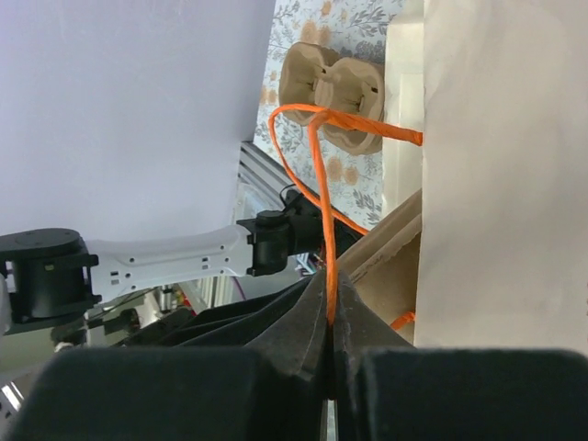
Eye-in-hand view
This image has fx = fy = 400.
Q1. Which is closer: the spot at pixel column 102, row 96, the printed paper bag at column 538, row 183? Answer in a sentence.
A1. Of the spot at pixel column 102, row 96 and the printed paper bag at column 538, row 183, nearest the camera position is the printed paper bag at column 538, row 183.

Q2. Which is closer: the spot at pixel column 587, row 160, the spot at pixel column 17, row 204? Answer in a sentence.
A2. Of the spot at pixel column 587, row 160 and the spot at pixel column 17, row 204, nearest the camera position is the spot at pixel column 587, row 160.

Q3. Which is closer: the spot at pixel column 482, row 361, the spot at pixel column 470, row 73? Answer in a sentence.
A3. Of the spot at pixel column 482, row 361 and the spot at pixel column 470, row 73, nearest the camera position is the spot at pixel column 482, row 361.

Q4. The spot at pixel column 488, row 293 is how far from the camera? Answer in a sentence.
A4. The camera is separated from the spot at pixel column 488, row 293 by 155 mm.

